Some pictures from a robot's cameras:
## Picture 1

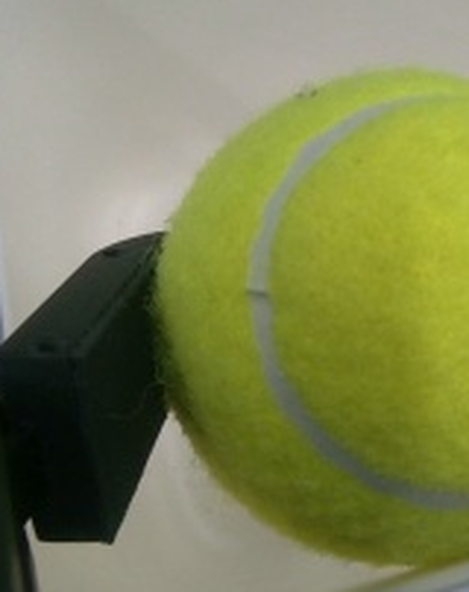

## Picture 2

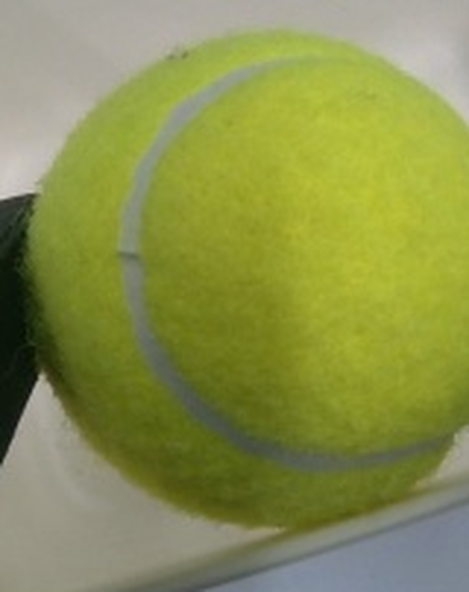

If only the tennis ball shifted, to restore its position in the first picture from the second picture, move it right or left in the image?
right
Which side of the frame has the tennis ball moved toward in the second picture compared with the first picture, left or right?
left
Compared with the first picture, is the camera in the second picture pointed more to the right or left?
right
